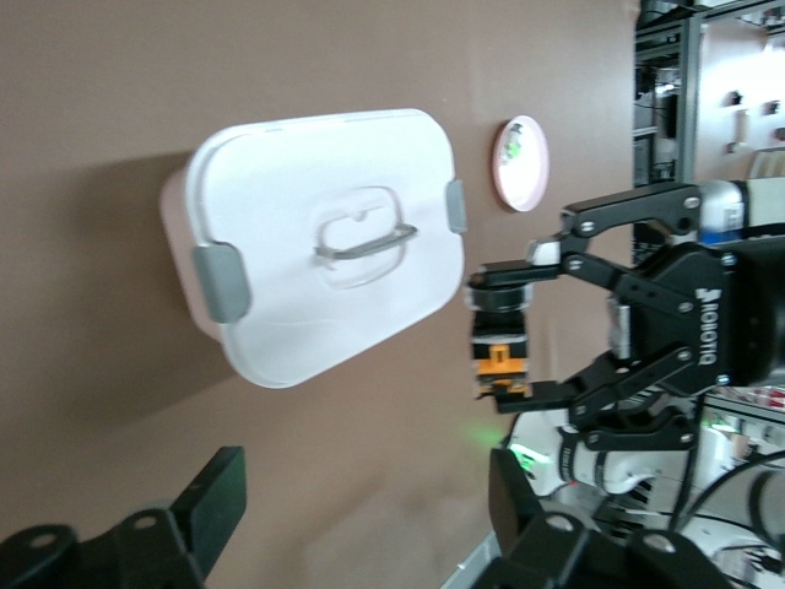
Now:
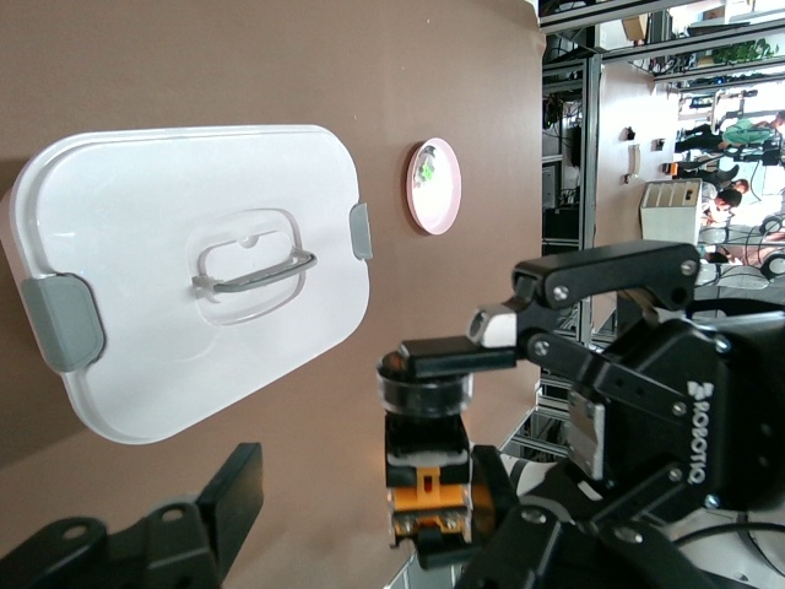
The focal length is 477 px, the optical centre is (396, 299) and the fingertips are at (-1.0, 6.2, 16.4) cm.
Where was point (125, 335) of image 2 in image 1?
[265, 294]
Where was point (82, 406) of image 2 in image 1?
[234, 353]
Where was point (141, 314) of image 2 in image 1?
[277, 278]
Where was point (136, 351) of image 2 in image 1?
[274, 308]
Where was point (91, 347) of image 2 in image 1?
[241, 303]
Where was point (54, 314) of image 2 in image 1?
[215, 276]
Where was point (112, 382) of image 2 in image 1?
[256, 333]
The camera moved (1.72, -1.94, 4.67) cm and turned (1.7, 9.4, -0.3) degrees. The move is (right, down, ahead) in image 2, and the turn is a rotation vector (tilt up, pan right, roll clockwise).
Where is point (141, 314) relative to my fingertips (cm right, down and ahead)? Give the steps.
In image 1: (277, 278)
Lens distortion: small
Corrected for the turn = (277, 278) rotated by (-1.7, -9.4, 0.3) degrees = (190, 291)
Disparity in x = 190 - 141 = 49 px
Pixels from centre = 190 - 396 = -206 px
Depth = (focal length · move right - pixels from centre · move ahead) / disparity = (477 · 1.72 - (-206) · 4.67) / 49 = (820.44 - (-962.02)) / 49 = 1782.46 / 49 = 36.4 cm
Right of the camera ≈ -19.7 cm
Down from the camera ≈ 1.1 cm
From the fingertips = (right, down, depth) - fingertips = (-19.7, 1.1, 36.4) - (-1.0, 6.2, 16.4) = (-18.7, -5.1, 20.0) cm
Would the fingertips close on that exact spot? no
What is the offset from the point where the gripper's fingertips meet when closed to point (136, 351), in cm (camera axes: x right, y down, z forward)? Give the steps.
In image 1: (274, 308)
Lens distortion: small
Corrected for the turn = (274, 308) rotated by (-1.7, -9.4, 0.3) degrees = (186, 322)
Disparity in x = 186 - 136 = 50 px
Pixels from centre = 186 - 396 = -210 px
Depth = (focal length · move right - pixels from centre · move ahead) / disparity = (477 · 1.72 - (-210) · 4.67) / 50 = (820.44 - (-980.7)) / 50 = 1801.14 / 50 = 36.0 cm
Right of the camera ≈ -19.8 cm
Down from the camera ≈ 3.9 cm
From the fingertips = (right, down, depth) - fingertips = (-19.8, 3.9, 36.0) - (-1.0, 6.2, 16.4) = (-18.8, -2.3, 19.6) cm
Would the fingertips close on that exact spot? no
